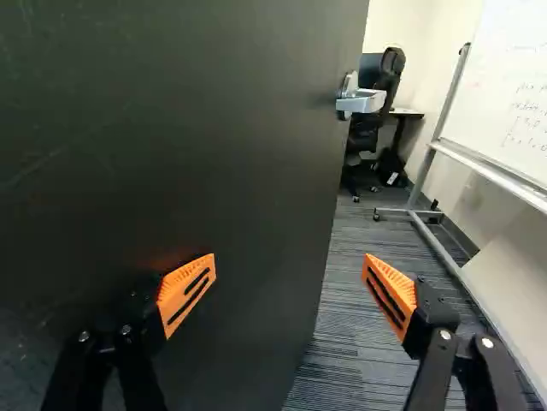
The surface at (407, 155) and the surface at (445, 281): which one is nearer to the camera?

The surface at (445, 281).

For this image, determine the depth of the surface at (475, 131).

1.08 metres.

Which is more close to camera, the surface at (377, 181) or the surface at (135, 388)?

The surface at (135, 388).

How far from the camera would you say the surface at (426, 254) is?

1.43 metres.

What's the depth of the surface at (72, 390) in this frame?

0.08 metres.

